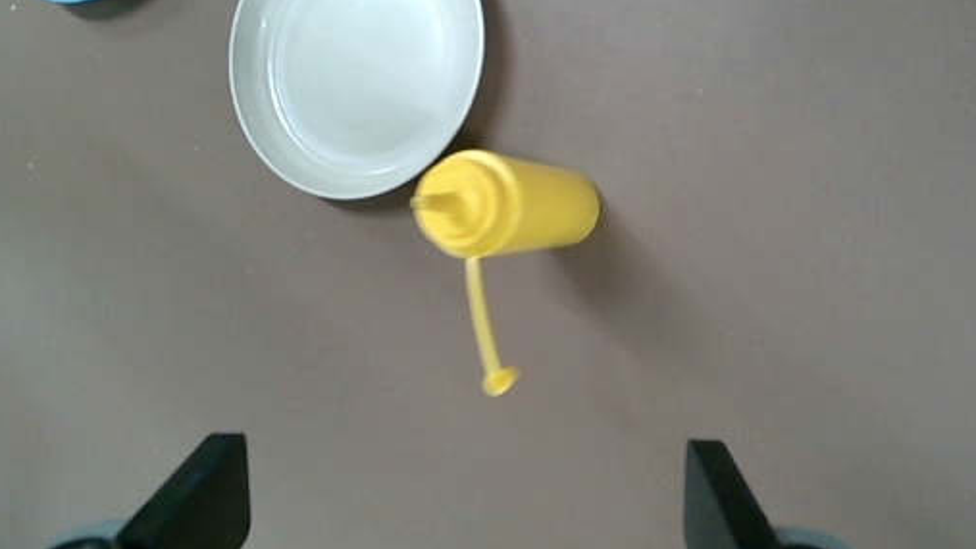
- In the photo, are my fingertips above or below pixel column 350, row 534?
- Above
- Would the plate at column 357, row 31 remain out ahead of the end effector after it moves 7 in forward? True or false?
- True
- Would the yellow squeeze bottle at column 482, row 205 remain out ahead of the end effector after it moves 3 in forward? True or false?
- True
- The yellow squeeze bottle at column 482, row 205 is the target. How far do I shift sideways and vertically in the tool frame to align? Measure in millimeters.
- Left: 5 mm; up: 33 mm
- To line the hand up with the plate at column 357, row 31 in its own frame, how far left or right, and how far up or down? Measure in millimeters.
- Left: 99 mm; up: 123 mm
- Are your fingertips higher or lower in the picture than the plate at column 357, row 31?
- Lower
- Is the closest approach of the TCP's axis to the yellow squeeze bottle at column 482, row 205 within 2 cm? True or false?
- False
